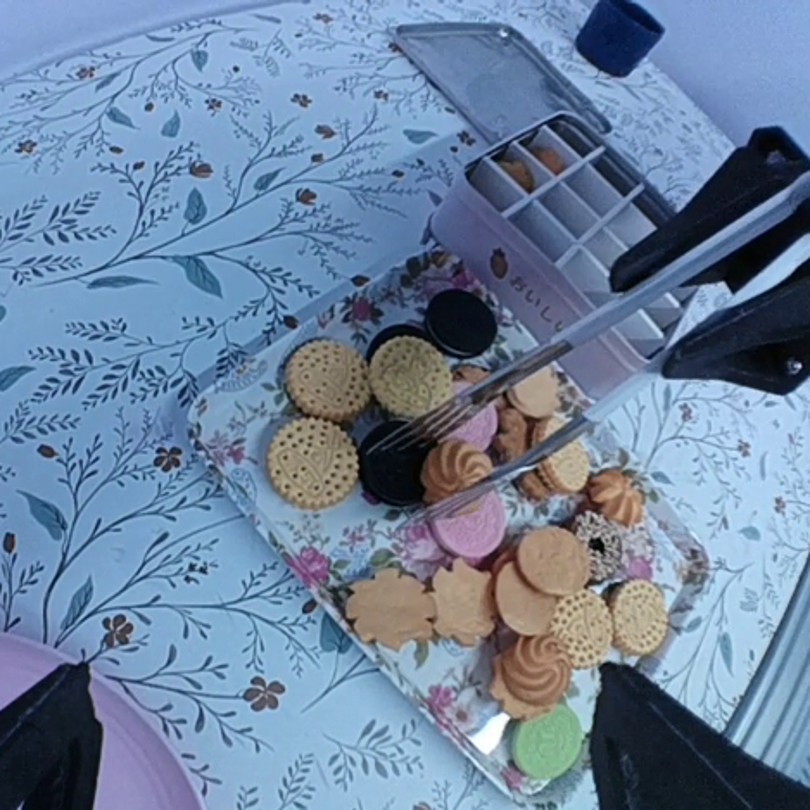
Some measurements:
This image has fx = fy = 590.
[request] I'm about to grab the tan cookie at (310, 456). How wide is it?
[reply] 4.7 cm.
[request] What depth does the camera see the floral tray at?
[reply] 29.1 cm.
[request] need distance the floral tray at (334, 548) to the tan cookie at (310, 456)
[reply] 4.8 cm.
